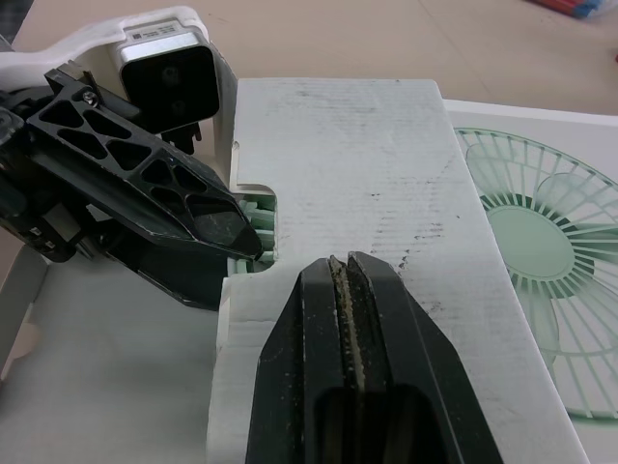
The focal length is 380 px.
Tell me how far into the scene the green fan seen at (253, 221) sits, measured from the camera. 11.8 centimeters
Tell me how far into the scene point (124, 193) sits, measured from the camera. 10.3 centimeters
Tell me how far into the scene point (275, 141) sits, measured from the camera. 12.7 centimeters
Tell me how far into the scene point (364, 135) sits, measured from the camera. 13.3 centimeters
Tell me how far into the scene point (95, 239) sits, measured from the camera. 15.2 centimeters
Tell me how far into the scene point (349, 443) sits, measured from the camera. 6.1 centimeters
